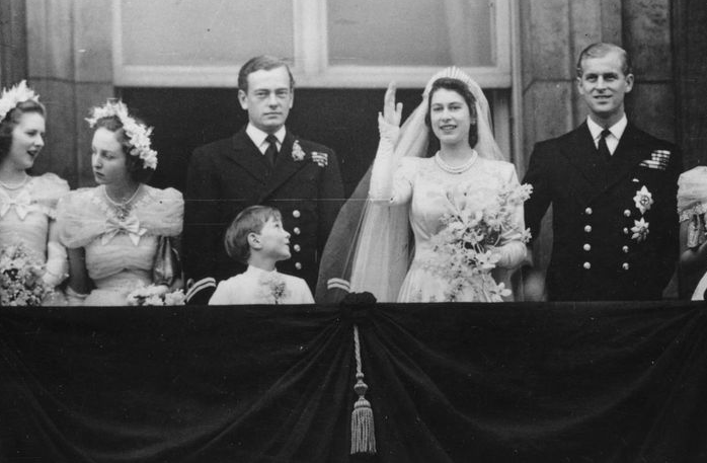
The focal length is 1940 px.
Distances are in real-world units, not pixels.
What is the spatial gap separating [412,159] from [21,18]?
1932 millimetres

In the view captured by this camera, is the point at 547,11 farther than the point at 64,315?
Yes

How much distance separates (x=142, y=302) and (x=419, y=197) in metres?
1.26

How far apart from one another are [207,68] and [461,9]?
4.03 ft

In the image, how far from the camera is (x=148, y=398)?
7.39 m

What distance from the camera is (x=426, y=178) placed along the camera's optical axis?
829cm

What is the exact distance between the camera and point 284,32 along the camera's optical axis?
897 cm

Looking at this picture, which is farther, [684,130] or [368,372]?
[684,130]

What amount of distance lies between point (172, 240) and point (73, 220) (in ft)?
1.41

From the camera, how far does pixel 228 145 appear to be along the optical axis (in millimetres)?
8453

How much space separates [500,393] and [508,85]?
2112mm

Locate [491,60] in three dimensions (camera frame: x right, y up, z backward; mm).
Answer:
(649, 804, -9135)

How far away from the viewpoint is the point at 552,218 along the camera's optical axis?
8411 millimetres

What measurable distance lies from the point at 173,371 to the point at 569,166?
2.09 metres

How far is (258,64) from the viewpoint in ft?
27.8

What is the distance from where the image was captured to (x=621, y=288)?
8210mm

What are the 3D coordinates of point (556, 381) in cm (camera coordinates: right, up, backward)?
(78, -58, -748)

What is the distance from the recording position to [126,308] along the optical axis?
24.4 ft

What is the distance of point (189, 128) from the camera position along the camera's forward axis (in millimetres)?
8665

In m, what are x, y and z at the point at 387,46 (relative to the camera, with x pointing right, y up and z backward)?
(0.16, 0.86, -8.99)
